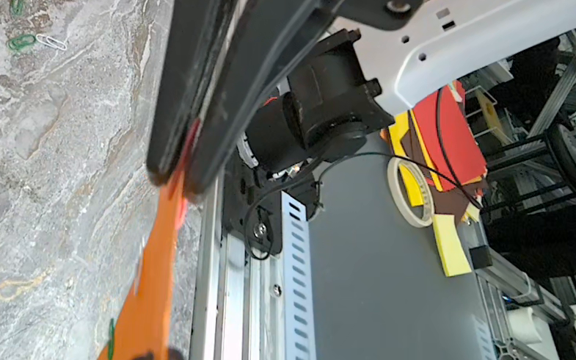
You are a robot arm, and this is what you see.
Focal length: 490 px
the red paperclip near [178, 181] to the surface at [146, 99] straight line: 0.333 m
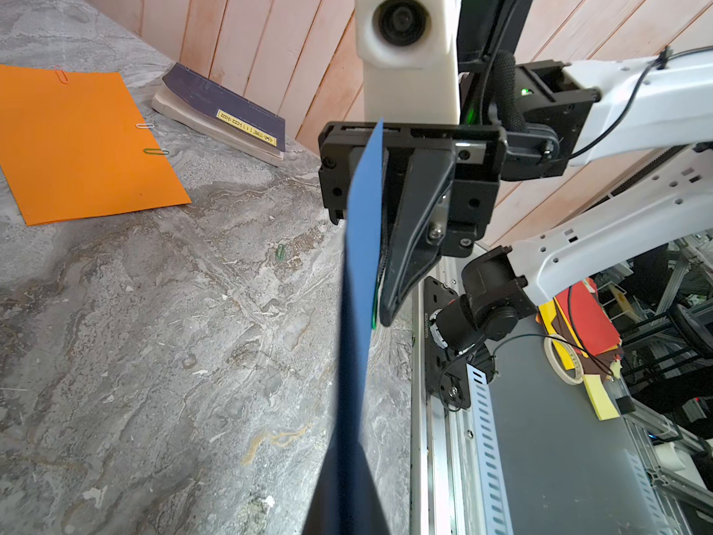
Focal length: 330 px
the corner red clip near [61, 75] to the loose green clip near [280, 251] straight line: 0.322 m
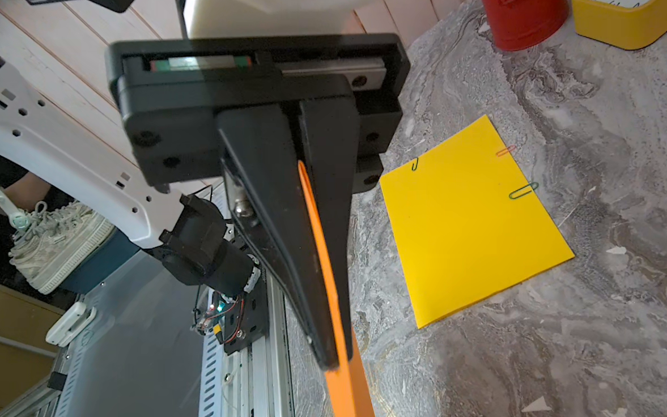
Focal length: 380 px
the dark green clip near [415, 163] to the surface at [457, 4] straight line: 0.325 m
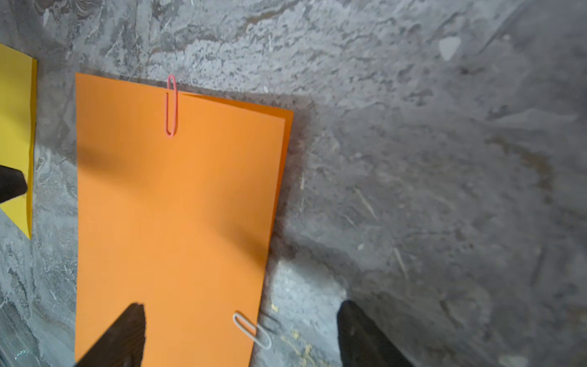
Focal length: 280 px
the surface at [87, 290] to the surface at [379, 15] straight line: 0.236 m
